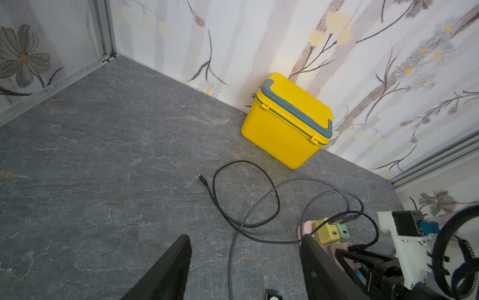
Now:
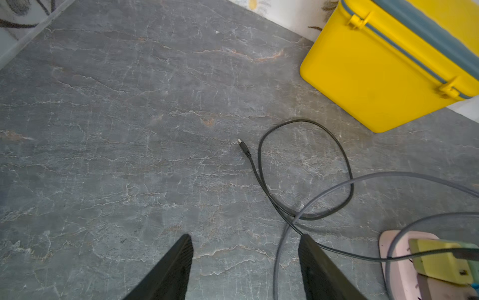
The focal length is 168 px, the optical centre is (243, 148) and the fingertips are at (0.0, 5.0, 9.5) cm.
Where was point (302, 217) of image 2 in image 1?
[247, 226]
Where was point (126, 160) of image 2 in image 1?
[110, 191]
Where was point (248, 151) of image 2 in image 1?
[206, 183]
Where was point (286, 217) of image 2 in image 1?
[235, 226]
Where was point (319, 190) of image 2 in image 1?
[258, 207]
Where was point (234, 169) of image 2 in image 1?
[197, 195]
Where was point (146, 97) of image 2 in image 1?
[129, 146]
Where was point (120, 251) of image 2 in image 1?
[99, 263]
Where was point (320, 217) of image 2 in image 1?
[259, 225]
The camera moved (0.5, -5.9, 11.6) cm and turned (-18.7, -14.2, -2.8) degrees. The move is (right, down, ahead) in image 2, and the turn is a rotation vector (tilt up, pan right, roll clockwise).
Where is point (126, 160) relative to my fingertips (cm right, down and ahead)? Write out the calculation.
In image 1: (110, 191)
Lens distortion: small
Corrected for the turn = (110, 191) rotated by (18.7, 14.2, 2.8) degrees = (169, 128)
Disparity in x = 169 - 126 = 43 px
Pixels from centre = 169 - 243 = -74 px
Depth = (focal length · move right - pixels from centre · move ahead) / disparity = (168 · 0.5 - (-74) · 11.6) / 43 = (84 - (-858.4)) / 43 = 942.4 / 43 = 21.9 cm
Right of the camera = (x - centre x) · depth / focal length = (126 - 243) · 21.9 / 168 = -15.3 cm
Down from the camera = (y - centre y) · depth / focal length = (160 - 148) · 21.9 / 168 = 1.6 cm
From the fingertips = (right, down, depth) - fingertips = (-15.3, 1.6, 21.9) - (0.0, 5.0, 9.5) = (-15.3, -3.4, 12.4) cm
Would the fingertips close on that exact spot? no
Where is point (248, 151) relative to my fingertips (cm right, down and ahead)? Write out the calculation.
In image 1: (206, 183)
Lens distortion: small, but non-square pixels can throw off triangulation
Depth ≈ 25.2 cm
Right of the camera = (x - centre x) · depth / focal length = (248 - 243) · 25.2 / 168 = 0.8 cm
Down from the camera = (y - centre y) · depth / focal length = (151 - 148) · 25.2 / 168 = 0.4 cm
From the fingertips = (right, down, depth) - fingertips = (0.8, 0.4, 25.2) - (0.0, 5.0, 9.5) = (0.8, -4.6, 15.7) cm
Would the fingertips close on that exact spot? no
